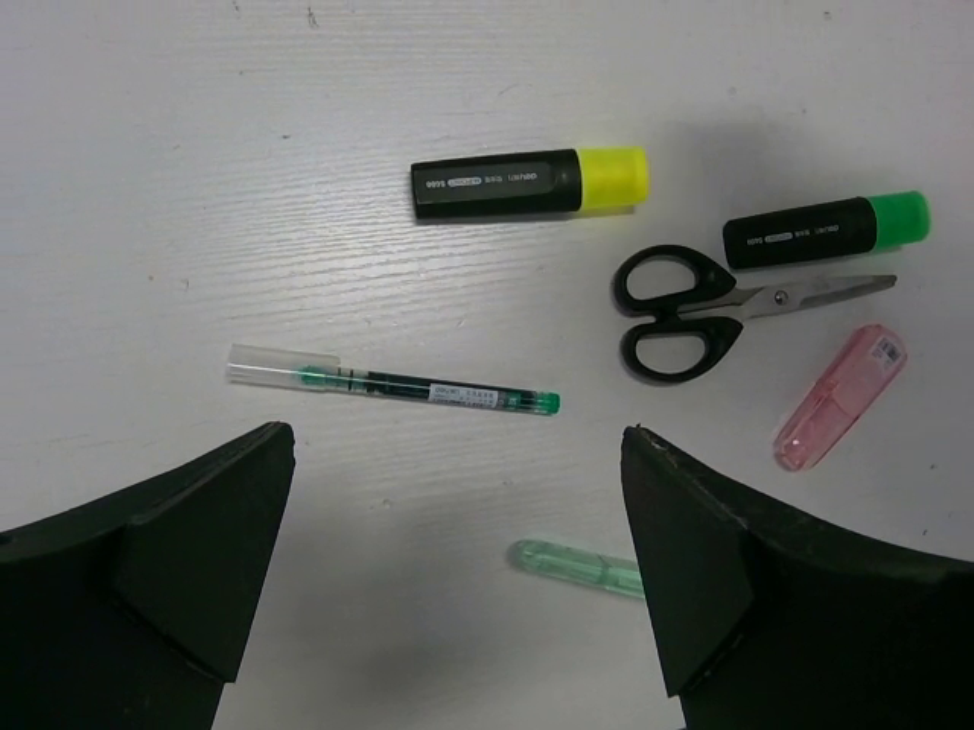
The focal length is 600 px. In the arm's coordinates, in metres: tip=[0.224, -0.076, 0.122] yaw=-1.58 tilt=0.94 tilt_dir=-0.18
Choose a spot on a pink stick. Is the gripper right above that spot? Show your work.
Pink stick: at (840, 399)
Going straight down, the gripper lands at: (408, 418)
Gap right in the picture: about 0.209 m
Gap up in the picture: about 0.008 m
Picture right, in the arm's axes = (cos(yaw), sin(yaw)) = (cos(-1.58), sin(-1.58)) = (-0.009, -1.000)
Picture up, in the arm's axes = (-sin(yaw), cos(yaw)) = (1.000, -0.009)
Move = gap right * picture right + gap up * picture up = 0.209 * (-0.009, -1.000) + 0.008 * (1.000, -0.009) = (0.006, -0.209) m
Target = tip + move = (0.224, -0.076) + (0.006, -0.209) = (0.230, -0.285) m
Length of the move = sqrt(0.006^2 + (-0.209)^2) = 0.209 m
Lined up (within 0.02 m)? 0.209 >= 0.02, so no
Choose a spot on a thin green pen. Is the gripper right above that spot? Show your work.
Thin green pen: at (394, 382)
Going straight down, the gripper lands at: (408, 418)
Gap right in the picture: about -0.006 m
Gap up in the picture: about 0.016 m
Picture right, in the arm's axes = (cos(yaw), sin(yaw)) = (cos(-1.58), sin(-1.58)) = (-0.009, -1.000)
Picture up, in the arm's axes = (-sin(yaw), cos(yaw)) = (1.000, -0.009)
Move = gap right * picture right + gap up * picture up = -0.006 * (-0.009, -1.000) + 0.016 * (1.000, -0.009) = (0.016, 0.006) m
Target = tip + move = (0.224, -0.076) + (0.016, 0.006) = (0.240, -0.070) m
Length of the move = sqrt(0.016^2 + 0.006^2) = 0.017 m
Lined up (within 0.02 m)? 0.017 < 0.02, so yes
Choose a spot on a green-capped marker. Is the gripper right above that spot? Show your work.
Green-capped marker: at (825, 230)
Going straight down, the gripper lands at: (408, 418)
Gap right in the picture: about 0.198 m
Gap up in the picture: about 0.090 m
Picture right, in the arm's axes = (cos(yaw), sin(yaw)) = (cos(-1.58), sin(-1.58)) = (-0.009, -1.000)
Picture up, in the arm's axes = (-sin(yaw), cos(yaw)) = (1.000, -0.009)
Move = gap right * picture right + gap up * picture up = 0.198 * (-0.009, -1.000) + 0.090 * (1.000, -0.009) = (0.088, -0.199) m
Target = tip + move = (0.224, -0.076) + (0.088, -0.199) = (0.312, -0.275) m
Length of the move = sqrt(0.088^2 + (-0.199)^2) = 0.218 m
Lined up (within 0.02 m)? 0.218 >= 0.02, so no
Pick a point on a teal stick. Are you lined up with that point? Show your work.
Teal stick: at (574, 568)
Going straight down, the gripper lands at: (408, 418)
Gap right in the picture: about 0.070 m
Gap up in the picture: about -0.063 m
Picture right, in the arm's axes = (cos(yaw), sin(yaw)) = (cos(-1.58), sin(-1.58)) = (-0.009, -1.000)
Picture up, in the arm's axes = (-sin(yaw), cos(yaw)) = (1.000, -0.009)
Move = gap right * picture right + gap up * picture up = 0.070 * (-0.009, -1.000) + (-0.063) * (1.000, -0.009) = (-0.064, -0.069) m
Target = tip + move = (0.224, -0.076) + (-0.064, -0.069) = (0.160, -0.145) m
Length of the move = sqrt((-0.064)^2 + (-0.069)^2) = 0.094 m
Lined up (within 0.02 m)? 0.094 >= 0.02, so no
